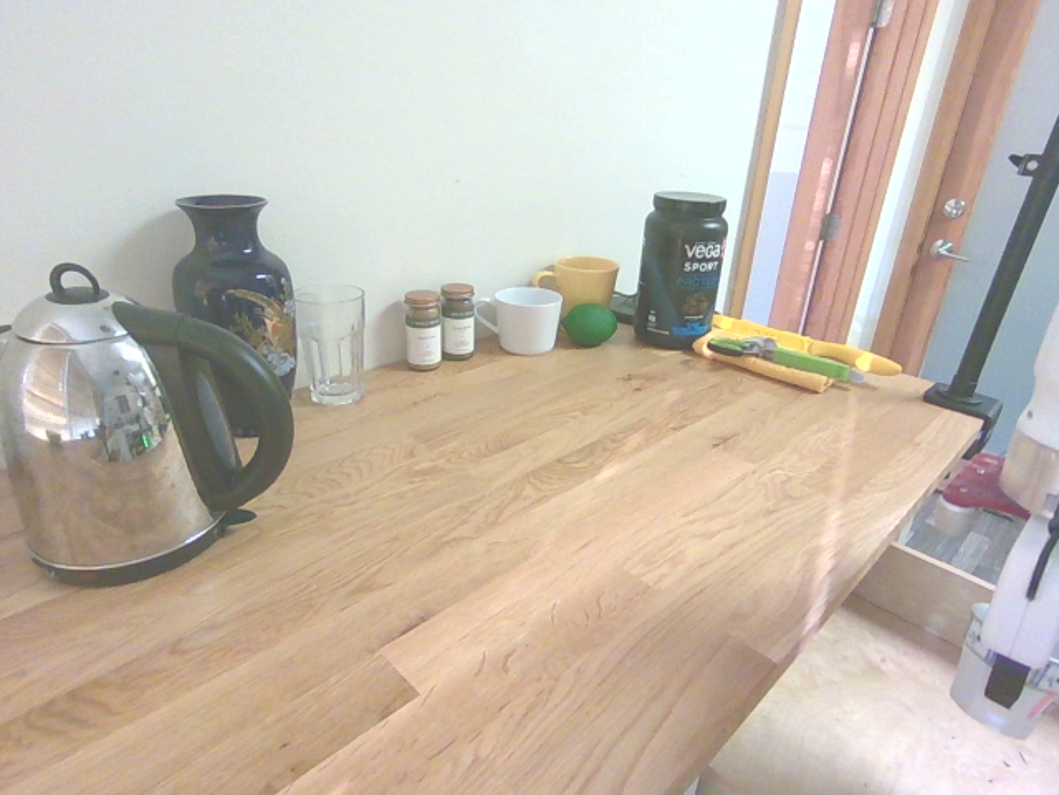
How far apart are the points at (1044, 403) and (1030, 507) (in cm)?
7.0
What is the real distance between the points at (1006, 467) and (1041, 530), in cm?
5.6
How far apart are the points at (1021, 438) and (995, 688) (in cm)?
21.3
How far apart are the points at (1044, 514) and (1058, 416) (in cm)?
6.5
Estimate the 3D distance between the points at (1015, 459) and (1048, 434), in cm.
3.2
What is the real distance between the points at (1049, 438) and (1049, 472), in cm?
2.3
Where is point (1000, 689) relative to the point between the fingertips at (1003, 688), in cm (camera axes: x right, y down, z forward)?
-0.6, -0.1, -0.5
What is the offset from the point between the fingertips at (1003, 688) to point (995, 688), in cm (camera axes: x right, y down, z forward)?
-0.8, -0.1, -0.3
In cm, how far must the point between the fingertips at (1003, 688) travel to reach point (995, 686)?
1.0
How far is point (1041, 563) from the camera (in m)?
0.377
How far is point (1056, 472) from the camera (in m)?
0.411
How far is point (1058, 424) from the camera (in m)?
0.409
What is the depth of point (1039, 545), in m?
0.395
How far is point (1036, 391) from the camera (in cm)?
43.1
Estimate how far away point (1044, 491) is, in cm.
41.8
